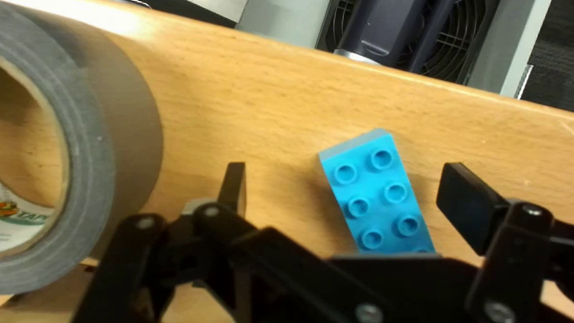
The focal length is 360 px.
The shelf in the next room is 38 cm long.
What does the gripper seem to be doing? Reaching to pick up a toy brick
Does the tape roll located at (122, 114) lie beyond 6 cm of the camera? yes
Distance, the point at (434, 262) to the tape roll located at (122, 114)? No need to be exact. About 12 cm apart.
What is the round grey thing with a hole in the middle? A roll of duct tape
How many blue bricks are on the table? There is one blue brick.
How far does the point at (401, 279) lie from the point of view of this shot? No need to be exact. The depth is 9 cm.
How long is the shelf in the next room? The shelf in the next room is 38 cm long.
